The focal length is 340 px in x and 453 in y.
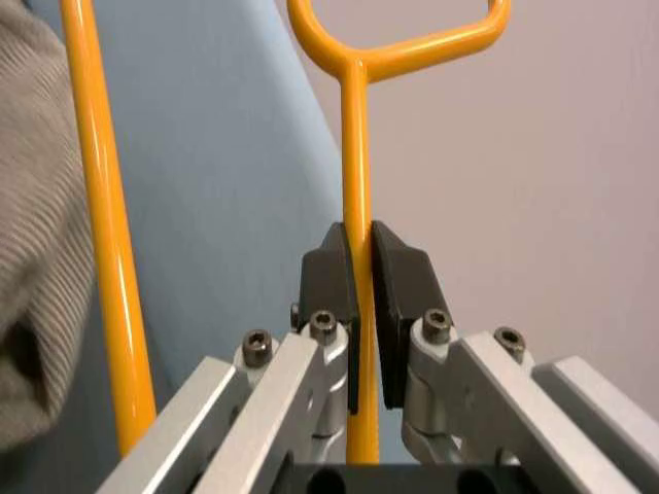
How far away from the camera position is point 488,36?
167 millimetres

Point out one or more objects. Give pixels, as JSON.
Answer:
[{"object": "hanger", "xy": [355, 154]}]

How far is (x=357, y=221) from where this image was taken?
0.439ft

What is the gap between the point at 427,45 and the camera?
0.158 meters
